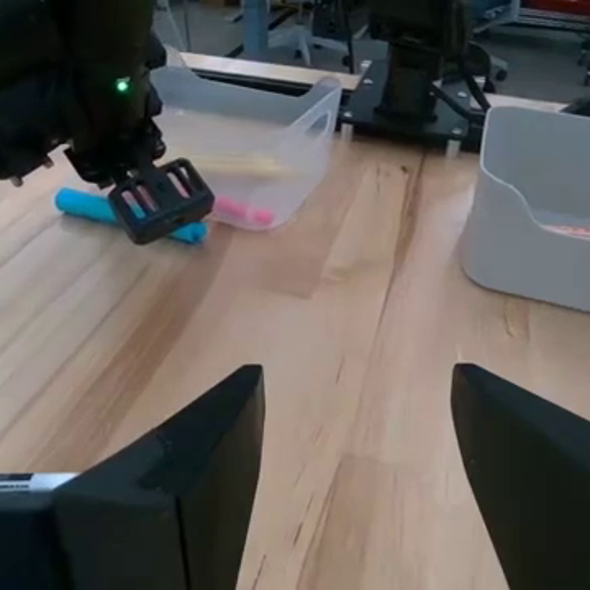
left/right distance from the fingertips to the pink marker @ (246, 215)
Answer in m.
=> left: 0.062 metres
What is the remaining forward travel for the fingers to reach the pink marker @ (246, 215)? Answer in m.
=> around 0.297 metres
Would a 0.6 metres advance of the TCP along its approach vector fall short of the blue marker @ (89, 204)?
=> no
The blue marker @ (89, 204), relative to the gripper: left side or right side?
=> left
